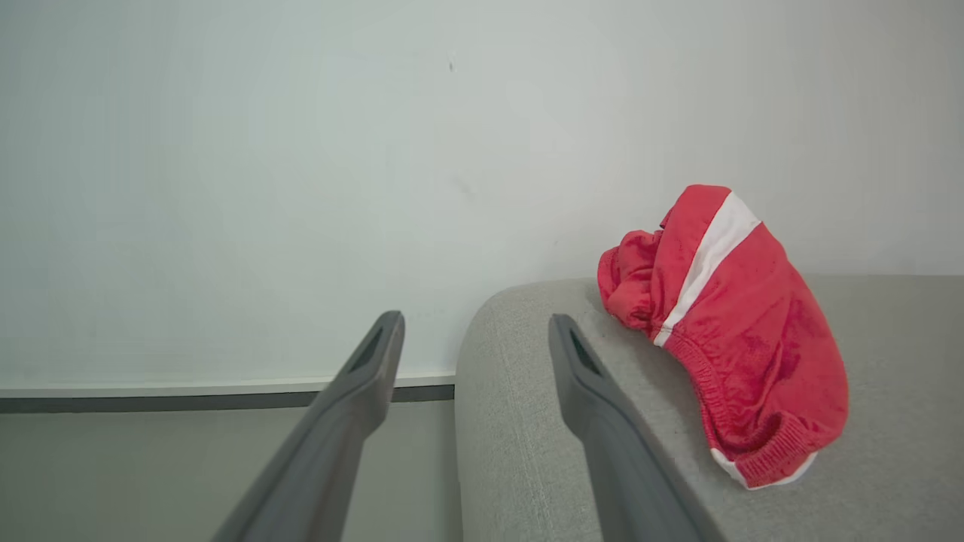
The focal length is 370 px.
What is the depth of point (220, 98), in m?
0.466
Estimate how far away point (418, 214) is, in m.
0.569
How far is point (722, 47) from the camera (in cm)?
49.6
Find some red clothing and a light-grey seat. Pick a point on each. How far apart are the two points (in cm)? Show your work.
Red clothing: pixel (727, 330), depth: about 26.5 cm
Light-grey seat: pixel (867, 467), depth: about 22.1 cm
Difference across the image: about 11.2 cm
Depth difference = 26.5 - 22.1 = 4.4 cm
Straight-line distance = sqrt(difference across the image^2 + depth difference^2) = sqrt(11.2^2 + 4.4^2) = 12.0 cm
